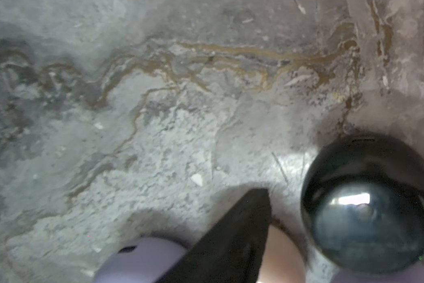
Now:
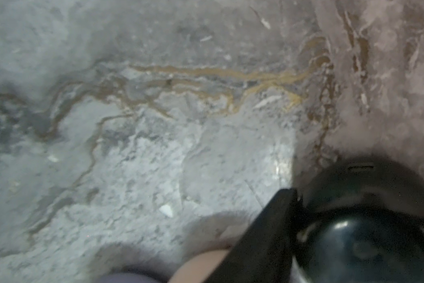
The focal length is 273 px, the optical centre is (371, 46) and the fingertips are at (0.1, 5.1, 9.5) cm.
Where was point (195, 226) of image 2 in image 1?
[221, 195]
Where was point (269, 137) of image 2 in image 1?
[297, 113]
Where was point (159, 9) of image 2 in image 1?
out of view
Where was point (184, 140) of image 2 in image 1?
[219, 113]
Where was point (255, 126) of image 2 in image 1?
[285, 102]
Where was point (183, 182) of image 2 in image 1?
[215, 153]
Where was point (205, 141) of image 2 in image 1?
[238, 115]
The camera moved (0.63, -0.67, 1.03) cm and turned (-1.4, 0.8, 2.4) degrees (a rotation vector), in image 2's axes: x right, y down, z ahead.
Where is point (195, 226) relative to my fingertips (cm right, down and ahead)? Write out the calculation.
In image 1: (221, 195)
Lens distortion: small
With the camera's turn undone = (221, 195) rotated by (1.4, -0.8, -2.4) degrees = (224, 194)
Parallax in y = 194 - 226 = -32 px
Pixels from centre = 194 - 46 = 148 px
Depth = (focal length * move down - pixels from centre * move ahead) / parallax = (273 * (-0.67) - 148 * 1.03) / (-32) = (-182.91 - 152.44) / (-32) = -335.35 / (-32) = 10.5 cm
Right of the camera ~ -6.8 cm
Down from the camera ~ 6.5 cm
Offset = (right, down, depth) - fingertips = (-6.8, 6.5, 10.5) - (0.1, 5.1, 9.5) = (-6.9, 1.4, 1.0) cm
Is that point where the fingertips would close? no
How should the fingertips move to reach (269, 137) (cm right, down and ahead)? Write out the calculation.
In image 1: (297, 113)
Lens distortion: small
With the camera's turn undone = (297, 113) rotated by (1.4, -0.8, -2.4) degrees = (296, 109)
Parallax in y = 109 - 137 = -28 px
Pixels from centre = 109 - 46 = 63 px
Depth = (focal length * move down - pixels from centre * move ahead) / parallax = (273 * (-0.67) - 63 * 1.03) / (-28) = (-182.91 - 64.89) / (-28) = -247.8 / (-28) = 8.8 cm
Right of the camera ~ -3.3 cm
Down from the camera ~ 2.7 cm
Offset = (right, down, depth) - fingertips = (-3.3, 2.7, 8.8) - (0.1, 5.1, 9.5) = (-3.4, -2.4, -0.7) cm
Is that point where the fingertips would close? no
